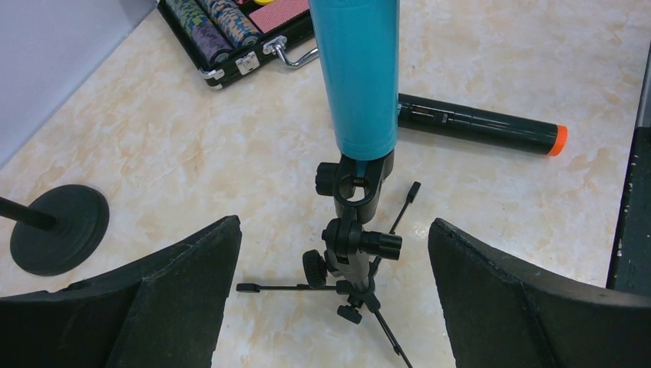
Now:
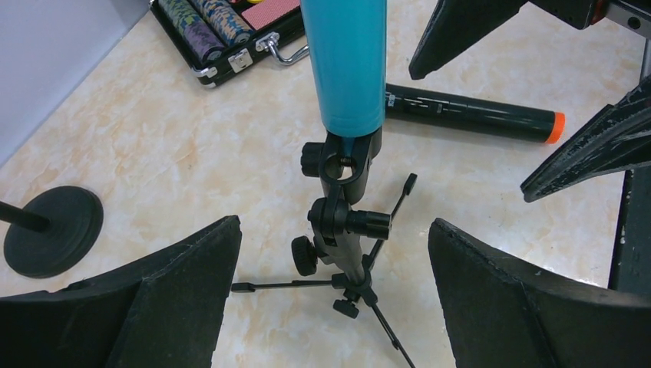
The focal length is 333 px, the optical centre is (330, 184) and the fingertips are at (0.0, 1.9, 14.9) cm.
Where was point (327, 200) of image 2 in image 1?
[340, 221]
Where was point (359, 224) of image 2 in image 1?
[372, 245]
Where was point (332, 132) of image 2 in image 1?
[346, 155]
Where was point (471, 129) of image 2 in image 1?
[475, 139]
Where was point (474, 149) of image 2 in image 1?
[476, 159]
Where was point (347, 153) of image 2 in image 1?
[360, 174]
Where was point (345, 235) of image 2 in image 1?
[357, 255]
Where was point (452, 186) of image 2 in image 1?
[455, 195]
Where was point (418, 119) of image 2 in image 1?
[423, 127]
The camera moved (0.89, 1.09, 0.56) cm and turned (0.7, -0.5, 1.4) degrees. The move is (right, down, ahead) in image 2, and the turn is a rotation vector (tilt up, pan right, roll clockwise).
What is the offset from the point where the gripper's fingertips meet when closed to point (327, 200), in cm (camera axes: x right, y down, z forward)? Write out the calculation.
In image 1: (340, 221)
Lens distortion: small
With the camera's turn undone = (340, 221) rotated by (-0.7, 0.5, -1.4) degrees = (344, 225)
Shift in y = 225 − 200 = 25 px
Pixels from centre = 225 − 184 = 41 px
Depth = (focal length × move down − pixels from centre × move ahead) / shift = (333 × 1.09 − 41 × 0.56) / 25 = (362.97 − 22.96) / 25 = 340.01 / 25 = 13.6 cm
Right of the camera = (x − centre x) × depth / focal length = (327 − 330) × 13.6 / 333 = -0.1 cm
Down from the camera = (y − centre y) × depth / focal length = (200 − 184) × 13.6 / 333 = 0.7 cm
Offset = (right, down, depth) − fingertips = (-0.1, 0.7, 13.6) − (0.0, 1.9, 14.9) = (-0.1, -1.2, -1.3) cm
Between the fingers? no
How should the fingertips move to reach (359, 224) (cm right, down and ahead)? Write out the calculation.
In image 1: (372, 245)
Lens distortion: small
With the camera's turn undone = (372, 245) rotated by (-0.7, 0.5, -1.4) degrees = (377, 248)
Shift in y = 248 − 224 = 24 px
Pixels from centre = 248 − 184 = 64 px
Depth = (focal length × move down − pixels from centre × move ahead) / shift = (333 × 1.09 − 64 × 0.56) / 24 = (362.97 − 35.84) / 24 = 327.13 / 24 = 13.6 cm
Right of the camera = (x − centre x) × depth / focal length = (359 − 330) × 13.6 / 333 = 1.2 cm
Down from the camera = (y − centre y) × depth / focal length = (224 − 184) × 13.6 / 333 = 1.6 cm
Offset = (right, down, depth) − fingertips = (1.2, 1.6, 13.6) − (0.0, 1.9, 14.9) = (1.2, -0.3, -1.3) cm
Between the fingers? maybe
